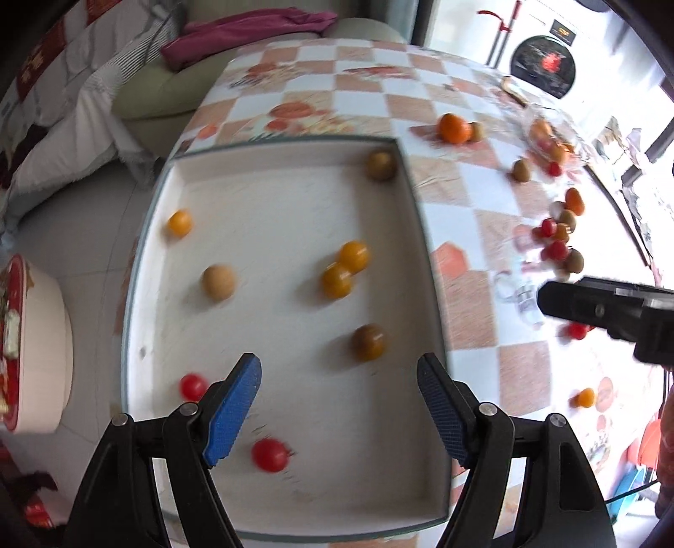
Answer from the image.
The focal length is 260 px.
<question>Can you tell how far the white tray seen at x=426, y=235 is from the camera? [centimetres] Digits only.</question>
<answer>16.0</answer>
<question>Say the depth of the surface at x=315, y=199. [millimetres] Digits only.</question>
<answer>205</answer>
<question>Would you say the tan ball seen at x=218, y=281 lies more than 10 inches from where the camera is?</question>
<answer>nope</answer>
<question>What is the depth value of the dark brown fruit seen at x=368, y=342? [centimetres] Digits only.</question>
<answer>15.1</answer>
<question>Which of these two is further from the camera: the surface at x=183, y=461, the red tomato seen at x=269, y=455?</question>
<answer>red tomato seen at x=269, y=455</answer>
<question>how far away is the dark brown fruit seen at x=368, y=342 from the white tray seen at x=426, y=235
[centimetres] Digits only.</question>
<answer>7.7</answer>
